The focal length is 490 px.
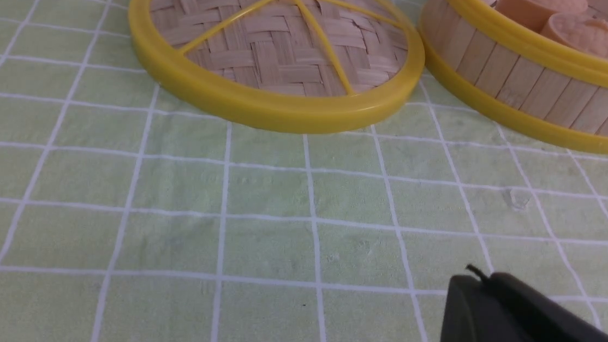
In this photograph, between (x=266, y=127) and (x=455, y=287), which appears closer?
(x=455, y=287)

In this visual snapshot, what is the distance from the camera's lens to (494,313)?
0.097m

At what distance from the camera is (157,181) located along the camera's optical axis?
0.258 metres

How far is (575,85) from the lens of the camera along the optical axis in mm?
327

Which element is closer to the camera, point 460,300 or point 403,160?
point 460,300

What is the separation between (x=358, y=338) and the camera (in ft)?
0.720

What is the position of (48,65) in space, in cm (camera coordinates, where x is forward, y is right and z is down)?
(30.9, -16.1, -6.6)

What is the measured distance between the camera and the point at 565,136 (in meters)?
0.350

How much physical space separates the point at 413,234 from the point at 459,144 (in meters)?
0.095

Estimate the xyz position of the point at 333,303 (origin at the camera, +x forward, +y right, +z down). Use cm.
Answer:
(22.9, 1.4, 6.2)

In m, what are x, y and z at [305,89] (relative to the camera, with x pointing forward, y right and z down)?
(0.312, 0.001, -0.052)

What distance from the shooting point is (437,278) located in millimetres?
252

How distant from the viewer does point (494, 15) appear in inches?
13.21

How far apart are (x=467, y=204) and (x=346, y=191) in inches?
2.93

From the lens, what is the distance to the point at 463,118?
35.7 centimetres

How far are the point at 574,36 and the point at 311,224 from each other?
0.711ft

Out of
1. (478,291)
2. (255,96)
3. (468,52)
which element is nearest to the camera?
(478,291)

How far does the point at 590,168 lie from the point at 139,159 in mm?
296

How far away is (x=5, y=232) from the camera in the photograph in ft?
0.724

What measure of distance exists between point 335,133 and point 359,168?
3.2 centimetres

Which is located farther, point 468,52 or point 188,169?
point 468,52

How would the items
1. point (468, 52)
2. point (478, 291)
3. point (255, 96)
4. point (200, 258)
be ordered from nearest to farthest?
point (478, 291) → point (200, 258) → point (255, 96) → point (468, 52)

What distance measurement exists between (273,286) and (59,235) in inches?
4.00
